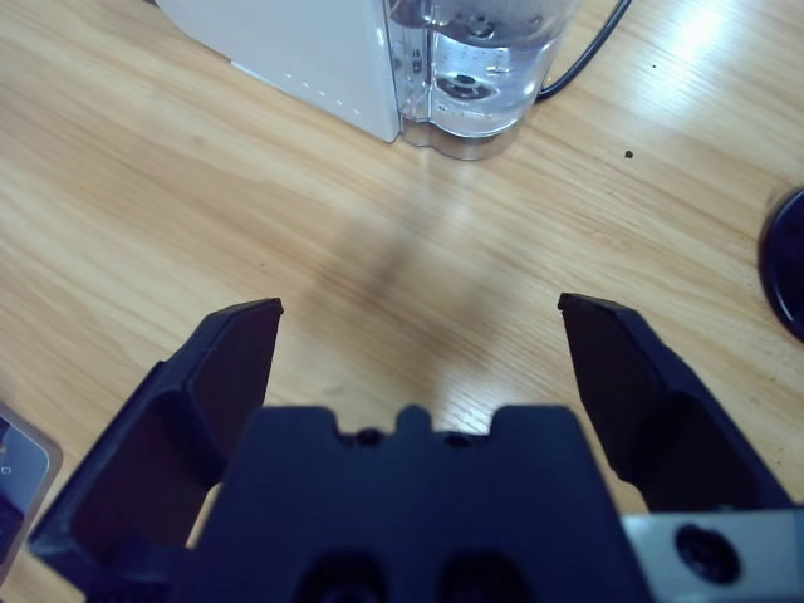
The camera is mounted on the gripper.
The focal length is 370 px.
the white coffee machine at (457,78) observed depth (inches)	7
